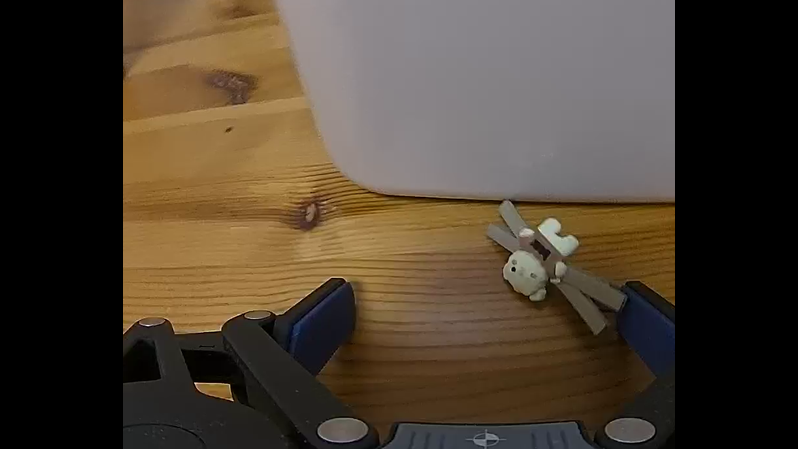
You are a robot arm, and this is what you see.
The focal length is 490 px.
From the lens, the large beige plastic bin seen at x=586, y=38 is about 4.2 in away.
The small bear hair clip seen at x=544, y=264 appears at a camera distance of 6.1 in.
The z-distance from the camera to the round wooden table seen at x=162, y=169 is 8.7 in.
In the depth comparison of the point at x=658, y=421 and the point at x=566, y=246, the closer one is the point at x=658, y=421.
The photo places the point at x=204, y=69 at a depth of 10.6 in.
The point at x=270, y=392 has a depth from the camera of 3.0 in.
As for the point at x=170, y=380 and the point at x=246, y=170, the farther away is the point at x=246, y=170.
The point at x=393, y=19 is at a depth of 4.5 in.
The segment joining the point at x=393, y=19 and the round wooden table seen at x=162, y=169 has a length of 6.3 in.
